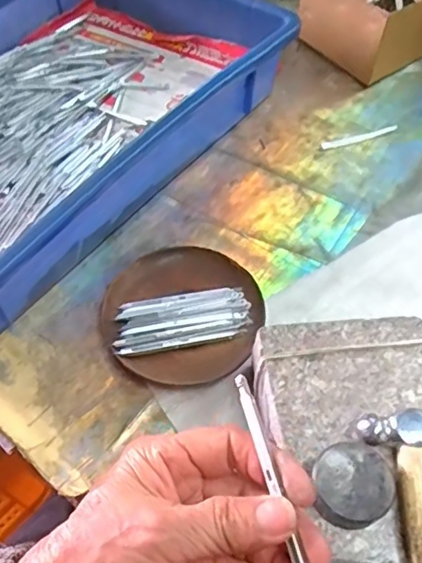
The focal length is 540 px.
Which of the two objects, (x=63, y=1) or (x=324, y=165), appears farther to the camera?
(x=63, y=1)

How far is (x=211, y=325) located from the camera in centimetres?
39.3

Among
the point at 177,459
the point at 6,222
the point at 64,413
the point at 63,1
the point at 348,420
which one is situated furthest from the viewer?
the point at 63,1

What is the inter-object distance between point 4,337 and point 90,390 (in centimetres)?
8.3

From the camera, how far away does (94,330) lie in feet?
1.344

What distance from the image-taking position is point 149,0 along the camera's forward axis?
61.3 centimetres

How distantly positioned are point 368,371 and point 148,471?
0.500ft

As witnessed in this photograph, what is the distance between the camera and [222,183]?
493mm

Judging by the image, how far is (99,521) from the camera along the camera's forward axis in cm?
21.3

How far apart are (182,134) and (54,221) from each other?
0.469 feet

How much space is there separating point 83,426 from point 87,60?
0.387m

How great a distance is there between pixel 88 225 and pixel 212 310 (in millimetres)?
118

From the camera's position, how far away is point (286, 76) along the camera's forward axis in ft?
1.874

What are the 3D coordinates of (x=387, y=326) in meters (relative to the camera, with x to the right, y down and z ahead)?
(0.104, 0.027, 0.343)

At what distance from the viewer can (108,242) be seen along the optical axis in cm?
45.4

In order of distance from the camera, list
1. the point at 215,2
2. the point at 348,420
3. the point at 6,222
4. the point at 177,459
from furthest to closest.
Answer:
1. the point at 215,2
2. the point at 6,222
3. the point at 348,420
4. the point at 177,459

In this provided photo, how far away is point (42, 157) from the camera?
492 millimetres

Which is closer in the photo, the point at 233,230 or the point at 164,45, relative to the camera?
the point at 233,230

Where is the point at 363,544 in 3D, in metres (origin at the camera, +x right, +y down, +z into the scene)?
(0.074, 0.130, 0.275)

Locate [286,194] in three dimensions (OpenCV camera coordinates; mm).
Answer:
(63, -75, 483)

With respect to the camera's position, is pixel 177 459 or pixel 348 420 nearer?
pixel 177 459

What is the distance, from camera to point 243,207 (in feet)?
1.563

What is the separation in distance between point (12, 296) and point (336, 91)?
374 mm
